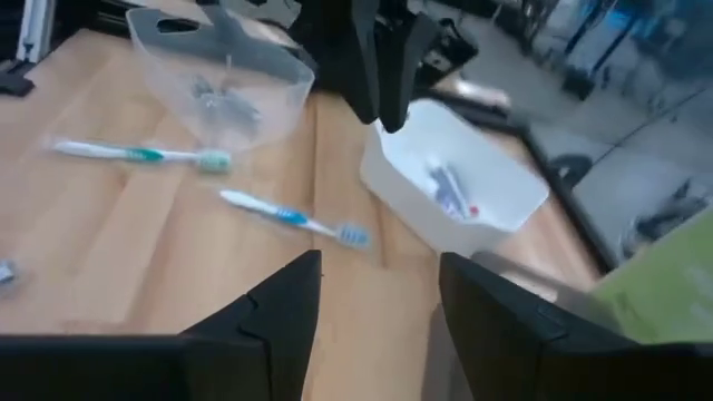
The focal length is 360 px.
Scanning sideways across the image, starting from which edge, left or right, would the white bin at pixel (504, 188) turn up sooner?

Right

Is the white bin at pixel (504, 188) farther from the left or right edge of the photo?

Left

